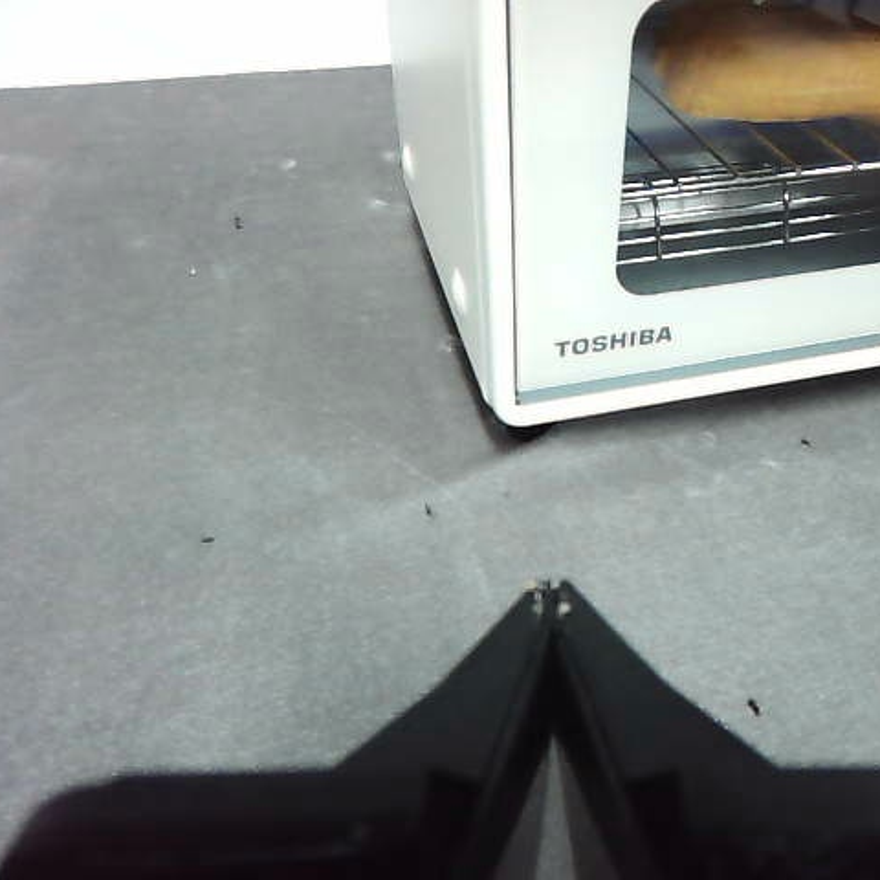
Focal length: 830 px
Q1. How far should you strafe to line up with the corn near (833,68)? Use millimetres.
A1. 95 mm right

Q2. How far forward, along the gripper's axis, is the corn near (833,68) from the tips of the jaws? Use millimetres.
A2. 207 mm

